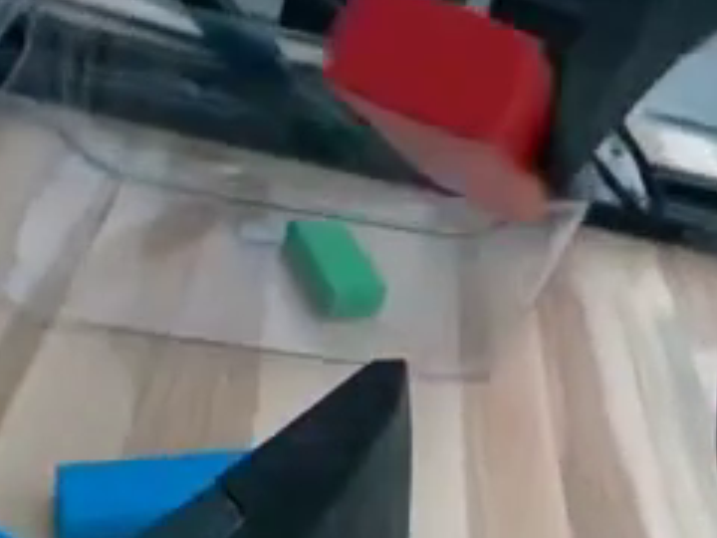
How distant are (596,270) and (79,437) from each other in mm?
306

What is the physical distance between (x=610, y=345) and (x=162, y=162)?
26.1 cm

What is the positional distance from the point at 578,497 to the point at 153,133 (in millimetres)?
316

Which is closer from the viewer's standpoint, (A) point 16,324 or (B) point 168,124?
(A) point 16,324

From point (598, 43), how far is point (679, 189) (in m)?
0.52

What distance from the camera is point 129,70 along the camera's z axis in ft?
1.80

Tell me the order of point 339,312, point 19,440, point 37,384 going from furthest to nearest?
point 339,312
point 37,384
point 19,440

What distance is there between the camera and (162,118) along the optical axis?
1.854 ft

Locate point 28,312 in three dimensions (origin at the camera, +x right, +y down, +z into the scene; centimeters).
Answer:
(-13.6, 1.8, 42.7)

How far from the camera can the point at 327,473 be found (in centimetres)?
7.9

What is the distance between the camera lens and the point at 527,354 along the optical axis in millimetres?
477

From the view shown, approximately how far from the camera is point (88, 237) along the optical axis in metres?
0.40

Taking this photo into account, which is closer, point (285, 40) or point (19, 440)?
point (19, 440)

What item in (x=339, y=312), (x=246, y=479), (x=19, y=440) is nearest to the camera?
(x=246, y=479)

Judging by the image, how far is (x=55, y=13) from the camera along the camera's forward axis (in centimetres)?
51.9

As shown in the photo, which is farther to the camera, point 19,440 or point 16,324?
point 16,324

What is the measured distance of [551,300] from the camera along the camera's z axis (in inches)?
20.41

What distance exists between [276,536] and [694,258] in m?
0.57

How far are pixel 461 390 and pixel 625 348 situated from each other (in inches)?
4.26

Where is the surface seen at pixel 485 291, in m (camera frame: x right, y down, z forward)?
(0.057, 0.010, 0.420)

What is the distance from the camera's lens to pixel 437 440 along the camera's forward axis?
0.41m

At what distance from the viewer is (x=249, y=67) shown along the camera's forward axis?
21.72 inches

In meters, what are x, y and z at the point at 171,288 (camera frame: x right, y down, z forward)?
(-0.075, 0.008, 0.412)
